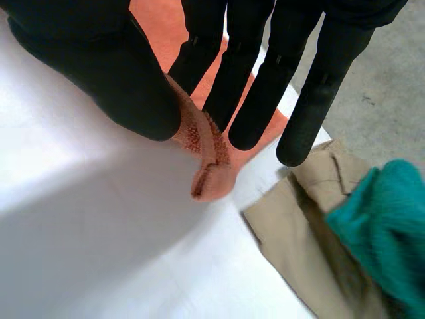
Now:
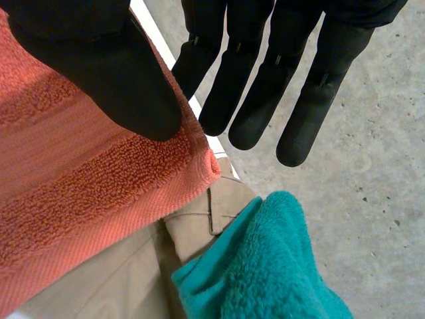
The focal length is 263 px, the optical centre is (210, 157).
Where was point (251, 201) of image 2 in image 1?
[369, 170]
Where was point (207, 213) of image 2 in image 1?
[338, 180]
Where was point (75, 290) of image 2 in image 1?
[266, 227]
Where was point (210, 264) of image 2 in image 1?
[351, 209]
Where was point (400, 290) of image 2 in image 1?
out of view
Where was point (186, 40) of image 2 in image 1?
hidden
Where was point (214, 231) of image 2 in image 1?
[346, 192]
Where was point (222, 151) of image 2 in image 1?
[327, 134]
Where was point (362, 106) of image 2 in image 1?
out of view
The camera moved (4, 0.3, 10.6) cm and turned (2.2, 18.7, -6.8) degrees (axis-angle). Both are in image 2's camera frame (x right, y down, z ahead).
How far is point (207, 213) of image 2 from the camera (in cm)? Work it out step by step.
In image 1: (338, 180)
Lens distortion: small
Without the rotation = (338, 180) rotated by (-2.2, -18.7, 6.8) degrees = (240, 197)
Disparity in x = 240 - 207 = 33 px
Pixels from centre = 240 - 210 = 30 px
Depth = (focal length * move right - pixels from centre * move ahead) / disparity = (263 * 4 - 30 * 10.6) / 33 = (1052 - 318) / 33 = 734 / 33 = 22.2 cm
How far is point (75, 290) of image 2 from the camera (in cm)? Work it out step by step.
In image 1: (266, 227)
Lens distortion: small
Without the rotation = (266, 227) rotated by (-2.2, -18.7, 6.8) degrees = (170, 238)
Disparity in x = 170 - 75 = 95 px
Pixels from centre = 170 - 210 = -40 px
Depth = (focal length * move right - pixels from centre * move ahead) / disparity = (263 * 4 - (-40) * 10.6) / 95 = (1052 - (-424)) / 95 = 1476 / 95 = 15.5 cm
